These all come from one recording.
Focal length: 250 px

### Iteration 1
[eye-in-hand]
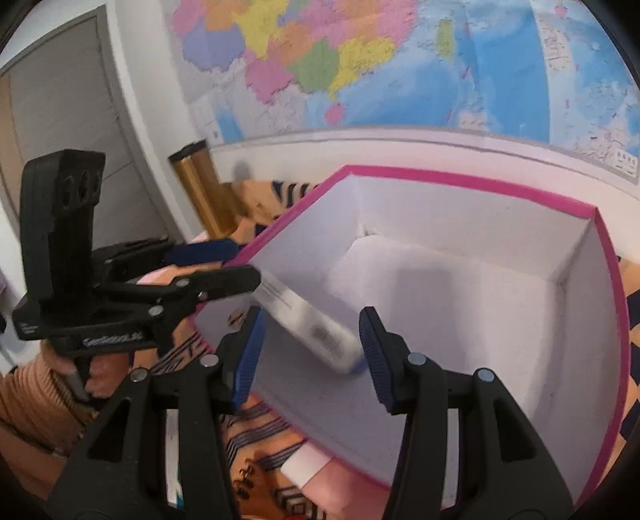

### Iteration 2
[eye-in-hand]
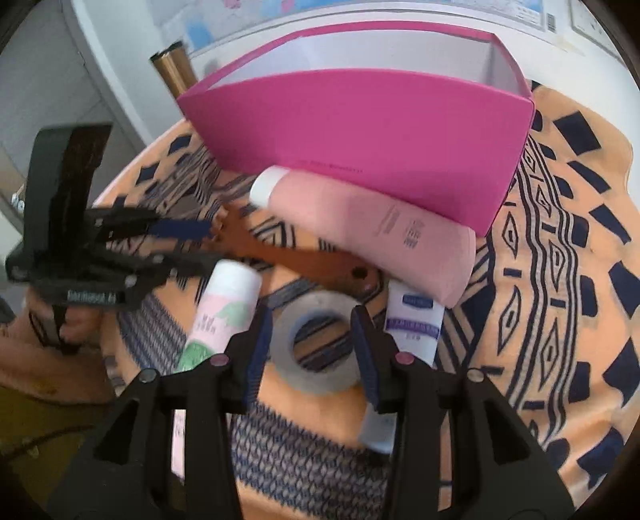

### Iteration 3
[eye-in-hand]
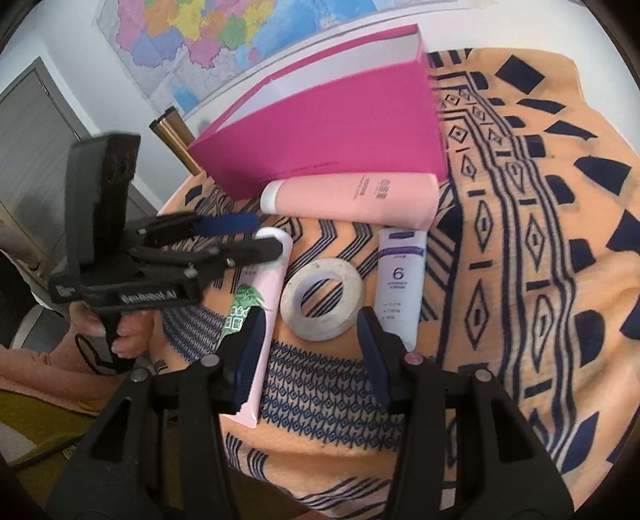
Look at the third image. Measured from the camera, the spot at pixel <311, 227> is two hundred twenty-one millimetres away.
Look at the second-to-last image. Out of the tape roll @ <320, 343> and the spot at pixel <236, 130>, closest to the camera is the tape roll @ <320, 343>.
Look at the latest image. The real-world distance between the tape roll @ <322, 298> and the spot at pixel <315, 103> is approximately one hundred forty-six millimetres.
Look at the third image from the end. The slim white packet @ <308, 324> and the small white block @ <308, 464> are one hundred five millimetres apart.
